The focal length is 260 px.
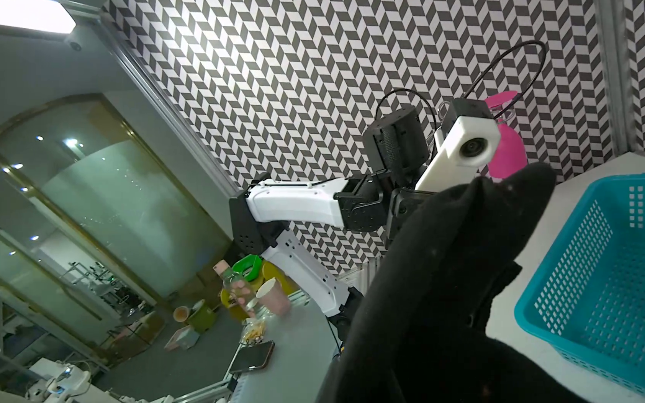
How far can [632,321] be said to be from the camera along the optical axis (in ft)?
1.151

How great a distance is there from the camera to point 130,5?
646 millimetres

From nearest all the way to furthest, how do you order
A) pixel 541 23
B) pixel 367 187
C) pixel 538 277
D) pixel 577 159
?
pixel 367 187 < pixel 538 277 < pixel 541 23 < pixel 577 159

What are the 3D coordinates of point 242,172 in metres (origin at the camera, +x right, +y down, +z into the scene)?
(-0.233, -0.078, 0.781)

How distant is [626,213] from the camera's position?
437 millimetres

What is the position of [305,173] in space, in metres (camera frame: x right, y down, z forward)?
(-0.045, -0.072, 0.750)

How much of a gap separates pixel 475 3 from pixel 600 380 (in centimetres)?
65.8

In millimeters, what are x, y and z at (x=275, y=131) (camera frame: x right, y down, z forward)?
(-122, -173, 712)

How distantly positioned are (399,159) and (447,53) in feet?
1.406

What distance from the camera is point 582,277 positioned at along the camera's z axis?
0.415 metres

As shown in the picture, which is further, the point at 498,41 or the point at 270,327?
the point at 270,327

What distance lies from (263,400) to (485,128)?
73.7 centimetres

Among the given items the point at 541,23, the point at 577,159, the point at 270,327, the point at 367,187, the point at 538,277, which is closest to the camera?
the point at 367,187

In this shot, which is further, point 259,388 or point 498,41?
point 259,388

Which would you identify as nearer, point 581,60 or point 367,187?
point 367,187

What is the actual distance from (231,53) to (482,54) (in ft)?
1.899

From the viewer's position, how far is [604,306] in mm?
386

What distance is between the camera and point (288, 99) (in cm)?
67.1

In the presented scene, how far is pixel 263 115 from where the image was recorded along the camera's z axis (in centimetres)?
69.8

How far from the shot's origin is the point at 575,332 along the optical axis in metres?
0.379

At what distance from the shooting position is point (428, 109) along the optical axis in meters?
0.626

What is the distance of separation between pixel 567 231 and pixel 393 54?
477mm

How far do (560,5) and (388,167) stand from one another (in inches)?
22.25
